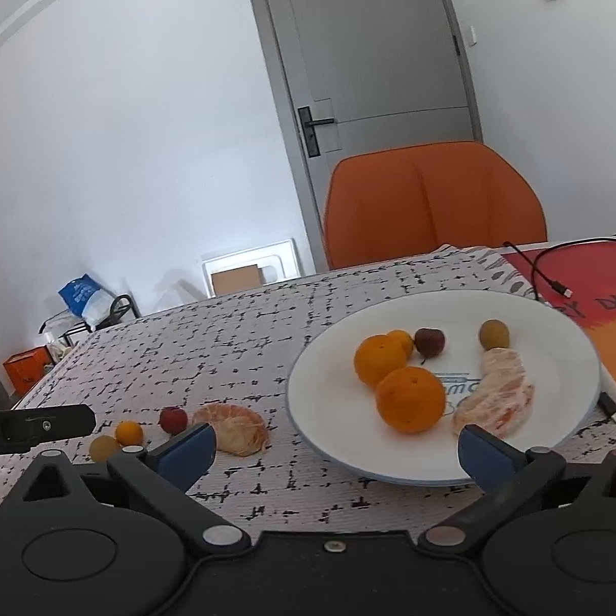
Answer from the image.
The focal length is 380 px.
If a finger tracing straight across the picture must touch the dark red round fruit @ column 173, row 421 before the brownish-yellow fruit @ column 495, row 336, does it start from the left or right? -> left
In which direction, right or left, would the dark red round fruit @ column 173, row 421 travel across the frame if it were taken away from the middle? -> left
